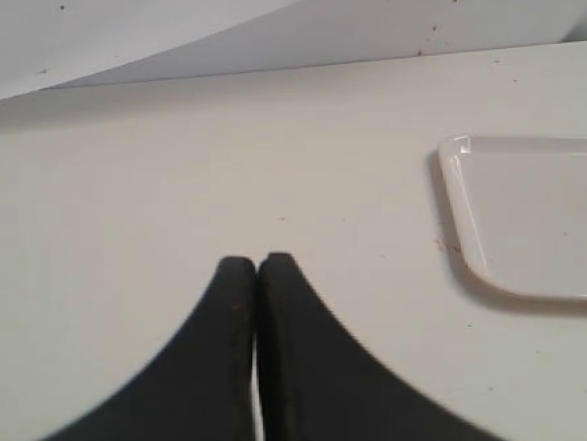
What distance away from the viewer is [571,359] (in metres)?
0.368

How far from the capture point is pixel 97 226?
1.524 feet

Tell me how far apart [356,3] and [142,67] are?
0.224m

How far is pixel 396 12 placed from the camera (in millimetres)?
651

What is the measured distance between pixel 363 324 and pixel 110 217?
0.665 feet

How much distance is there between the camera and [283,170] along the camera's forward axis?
1.703 feet

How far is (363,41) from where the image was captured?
667mm

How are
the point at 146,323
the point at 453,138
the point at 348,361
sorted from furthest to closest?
the point at 453,138, the point at 146,323, the point at 348,361

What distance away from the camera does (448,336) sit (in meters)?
0.380

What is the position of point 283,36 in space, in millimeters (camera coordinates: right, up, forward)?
(-10, 186, 647)

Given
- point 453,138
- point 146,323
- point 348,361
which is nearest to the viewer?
point 348,361

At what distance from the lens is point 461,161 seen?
1.723 feet

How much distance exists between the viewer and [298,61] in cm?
67.5

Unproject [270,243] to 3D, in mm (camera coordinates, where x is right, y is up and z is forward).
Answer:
(-16, -16, 447)

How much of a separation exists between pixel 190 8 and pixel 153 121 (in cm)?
10.9

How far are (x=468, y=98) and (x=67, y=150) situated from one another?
367 millimetres

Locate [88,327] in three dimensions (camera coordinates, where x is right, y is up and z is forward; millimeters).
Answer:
(-121, -63, 387)

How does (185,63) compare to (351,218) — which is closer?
(351,218)

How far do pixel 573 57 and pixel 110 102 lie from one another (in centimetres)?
47.3

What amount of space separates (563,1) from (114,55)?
0.471 m

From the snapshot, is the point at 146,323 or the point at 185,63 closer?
the point at 146,323

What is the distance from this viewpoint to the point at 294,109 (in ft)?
1.982

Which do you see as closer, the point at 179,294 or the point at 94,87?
the point at 179,294
